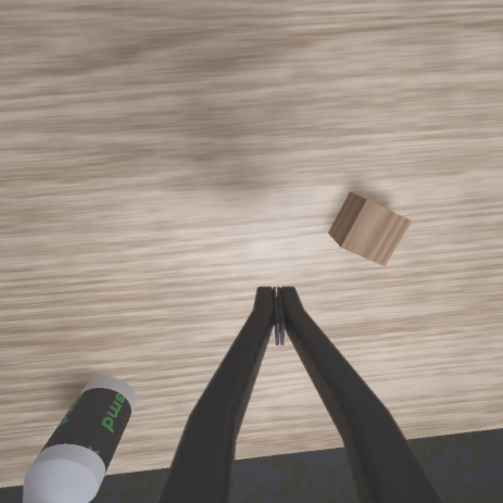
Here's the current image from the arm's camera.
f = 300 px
- How far do I shift left or right to line up with the cube?
a. right: 0.08 metres
b. left: 0.08 metres
- a.
- Work out how far the gripper fingertips are from the spot at 479,183.
a. 0.23 metres
b. 0.33 metres
- a.
- Should the end effector go left or right so it's aligned with the bottle?
a. left
b. right
- a.
- find the forward offset of the cube from the fingertips along the gripper's axis
a. 0.03 metres
b. 0.14 metres
c. 0.07 metres
- c.
- fingertips to the bottle, forward component along the gripper's pointing direction only? A rough figure will do.
- 0.02 metres
- Move the end effector until it points at the spot at 114,176 — how far in each direction, sideways and vertical?
a. right: 0.13 metres, then down: 0.06 metres
b. left: 0.13 metres, then up: 0.06 metres
c. left: 0.13 metres, then down: 0.06 metres
d. right: 0.13 metres, then up: 0.06 metres
- b.
- Where does the cube lie vertically with respect to the gripper's line of approach, according to the wrist camera? A rough figure will do.
- Up: 0.02 metres
